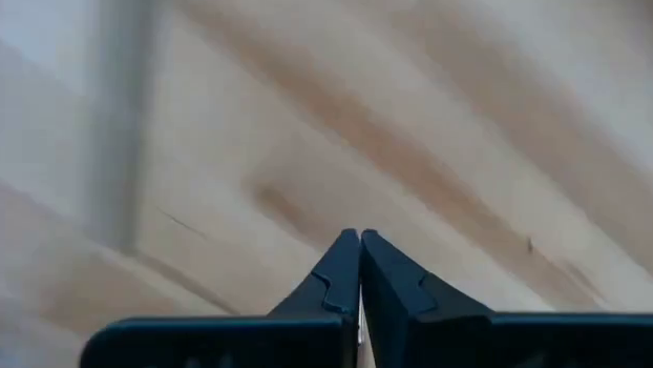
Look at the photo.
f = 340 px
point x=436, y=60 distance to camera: 12.9 cm.
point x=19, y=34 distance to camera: 10.8 cm.
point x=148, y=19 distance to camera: 11.2 cm.
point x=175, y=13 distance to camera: 11.2 cm.
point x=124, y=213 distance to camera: 12.8 cm.
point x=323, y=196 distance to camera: 13.8 cm.
